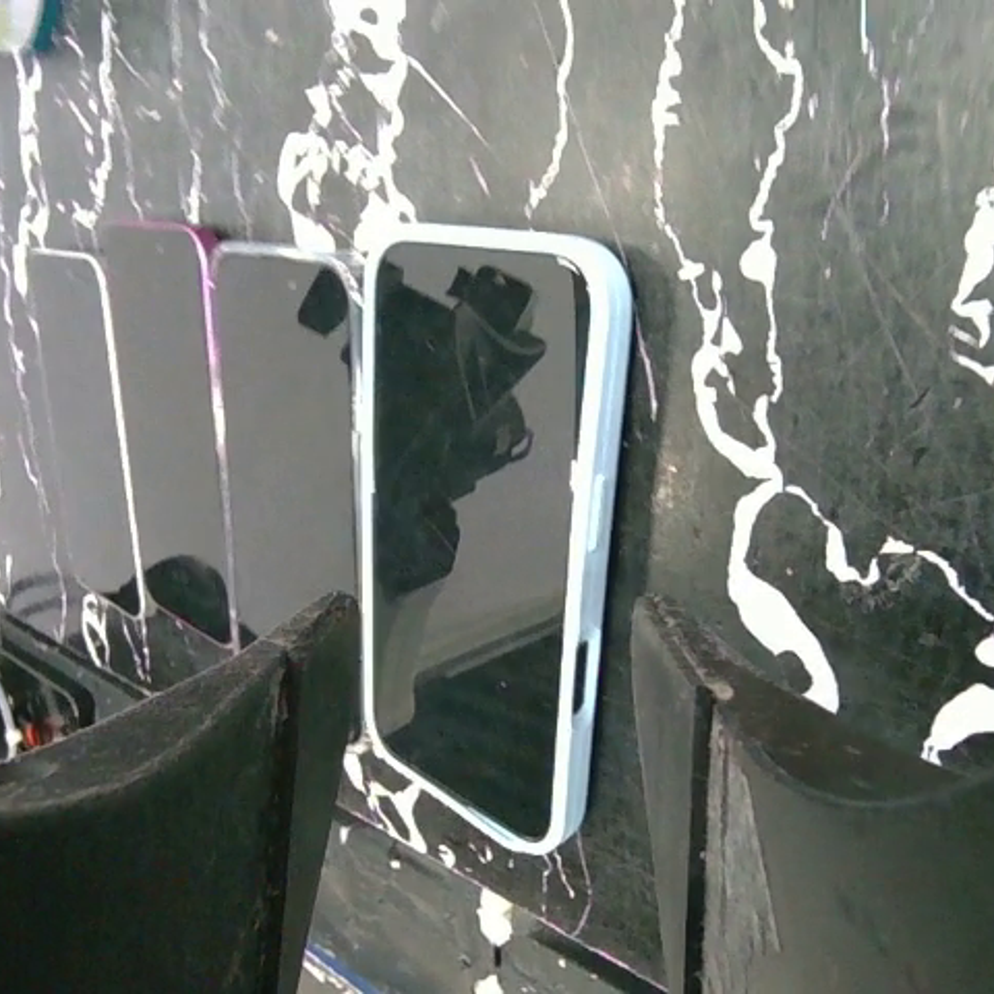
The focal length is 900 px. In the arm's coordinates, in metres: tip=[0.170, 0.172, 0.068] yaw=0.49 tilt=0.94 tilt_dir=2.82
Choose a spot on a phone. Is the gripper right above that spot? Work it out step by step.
Phone: pixel (495, 330)
Going straight down, the gripper lands at: (690, 536)
Gap right in the image ~ -0.046 m
Gap up in the image ~ 0.043 m
Image right, in the arm's axes = (cos(yaw), sin(yaw)) = (cos(0.49), sin(0.49)) = (0.882, 0.471)
Image up, in the arm's axes = (-sin(yaw), cos(yaw)) = (-0.471, 0.882)
Move = gap right * image right + gap up * image up = -0.046 * (0.882, 0.471) + 0.043 * (-0.471, 0.882) = (-0.061, 0.016) m
Target = tip + move = (0.170, 0.172) + (-0.061, 0.016) = (0.109, 0.188) m
Length of the move = sqrt((-0.061)**2 + 0.016**2) = 0.063 m
Lined up (within 0.02 m)? 0.063 >= 0.02, so no
